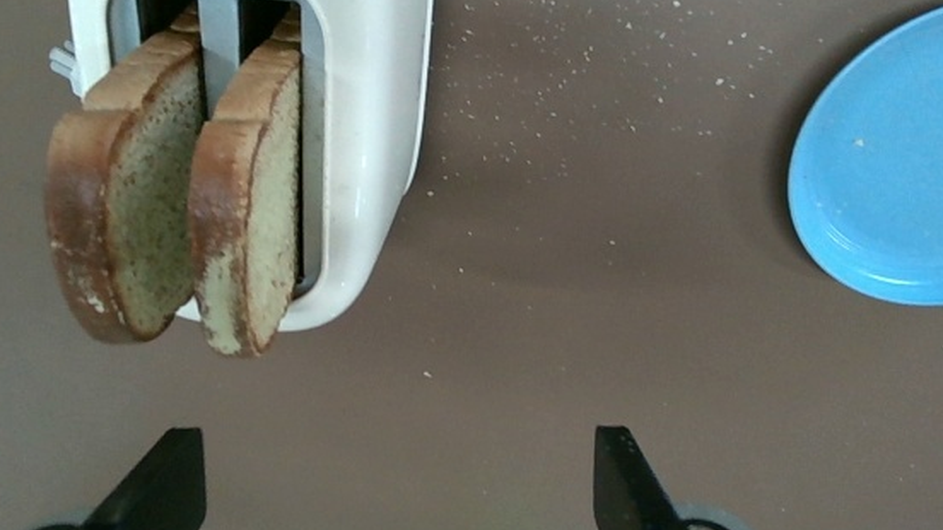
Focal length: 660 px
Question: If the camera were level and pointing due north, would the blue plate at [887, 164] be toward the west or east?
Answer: east

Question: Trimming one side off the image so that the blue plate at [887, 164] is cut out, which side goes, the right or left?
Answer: right

